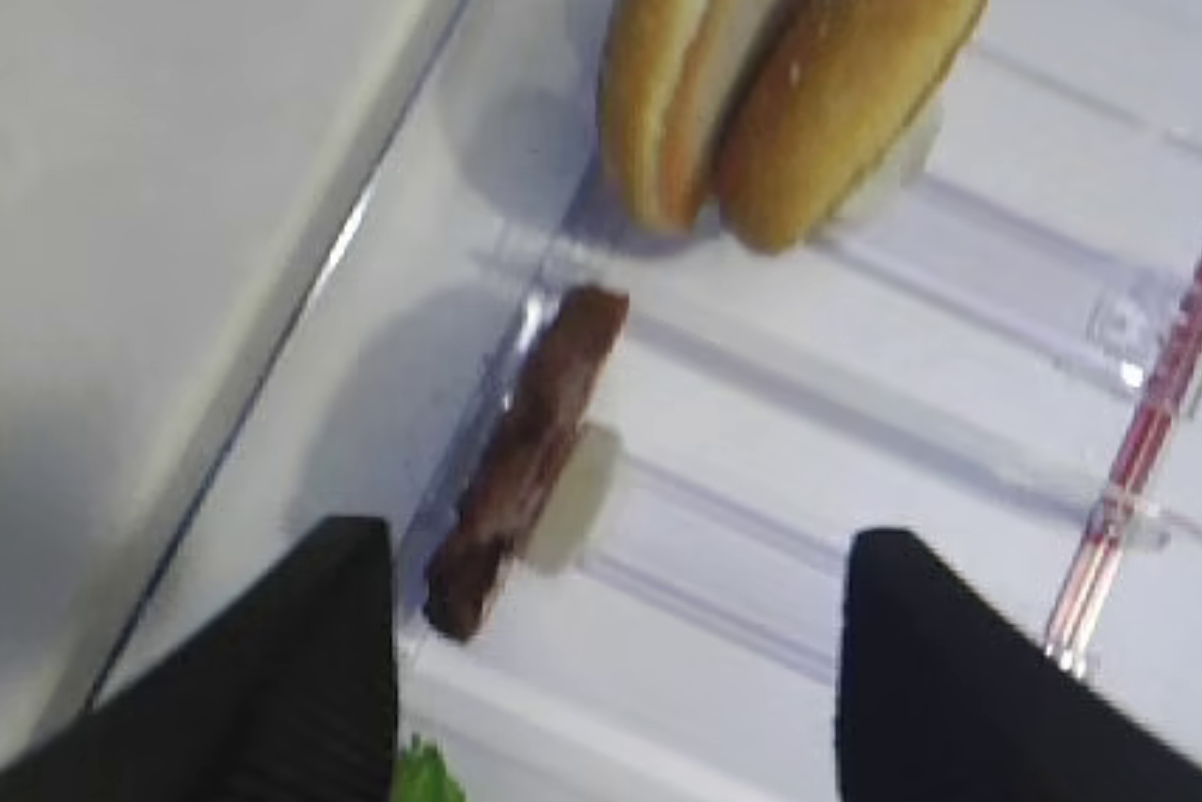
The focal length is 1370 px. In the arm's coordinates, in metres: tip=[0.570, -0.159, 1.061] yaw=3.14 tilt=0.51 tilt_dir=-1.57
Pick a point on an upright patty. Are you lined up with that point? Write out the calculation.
Upright patty: at (531, 453)
Going straight down, the gripper lands at: (628, 527)
Offset right in the image: about -0.020 m
Offset up in the image: about 0.017 m
Image right, in the arm's axes = (cos(yaw), sin(yaw)) = (cos(3.14), sin(3.14)) = (-1.000, 0.002)
Image up, in the arm's axes = (-sin(yaw), cos(yaw)) = (-0.002, -1.000)
Move = offset right * image right + offset up * image up = -0.020 * (-1.000, 0.002) + 0.017 * (-0.002, -1.000) = (0.020, -0.017) m
Goal = tip + move = (0.570, -0.159) + (0.020, -0.017) = (0.590, -0.176) m
Length of the move = sqrt(0.020^2 + (-0.017)^2) = 0.026 m
Lined up (within 0.02 m)? 0.026 >= 0.02, so no
